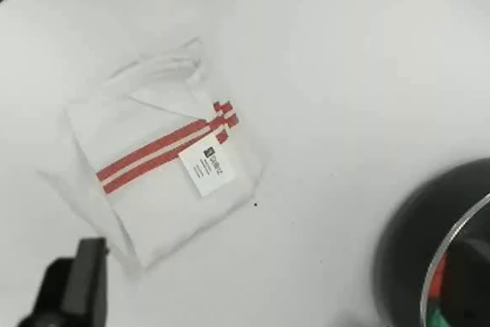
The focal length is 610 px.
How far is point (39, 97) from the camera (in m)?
0.587
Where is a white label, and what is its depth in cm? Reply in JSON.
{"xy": [206, 156], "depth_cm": 61.5}
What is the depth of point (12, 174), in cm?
60.2
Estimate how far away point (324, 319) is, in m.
0.663
